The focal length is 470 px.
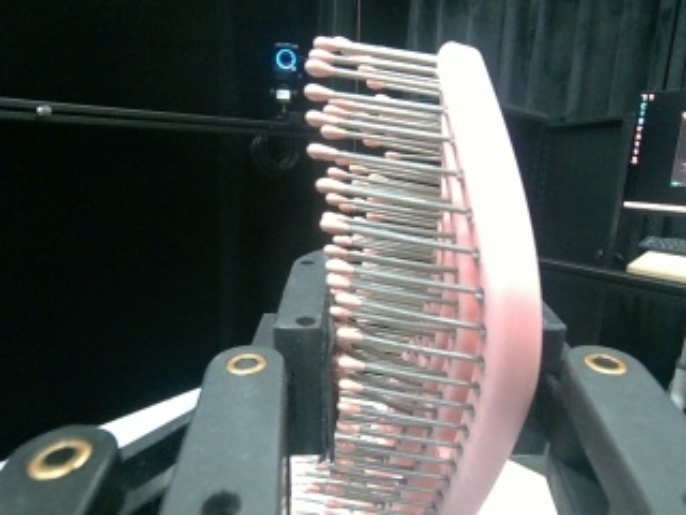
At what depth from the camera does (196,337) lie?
133.0 centimetres

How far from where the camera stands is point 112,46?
3.322 feet

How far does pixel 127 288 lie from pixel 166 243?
14.4cm

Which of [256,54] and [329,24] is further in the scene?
[329,24]

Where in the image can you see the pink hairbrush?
[440,280]

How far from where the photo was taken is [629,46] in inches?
65.09

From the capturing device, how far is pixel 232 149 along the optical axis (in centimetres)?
129.0

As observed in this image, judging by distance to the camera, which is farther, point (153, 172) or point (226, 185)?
point (226, 185)

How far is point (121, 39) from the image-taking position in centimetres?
102.5

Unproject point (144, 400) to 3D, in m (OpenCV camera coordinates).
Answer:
(-0.526, 0.379, 1.251)

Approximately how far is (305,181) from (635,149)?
1.010 metres

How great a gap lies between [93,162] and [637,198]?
147.5cm

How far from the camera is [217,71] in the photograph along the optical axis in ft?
3.965

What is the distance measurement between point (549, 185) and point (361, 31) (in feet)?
2.865

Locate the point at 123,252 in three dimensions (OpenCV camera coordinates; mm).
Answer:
(-522, -13, 1123)

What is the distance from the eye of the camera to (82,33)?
3.177ft

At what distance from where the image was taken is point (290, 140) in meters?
1.407

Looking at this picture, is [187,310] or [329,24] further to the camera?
[329,24]
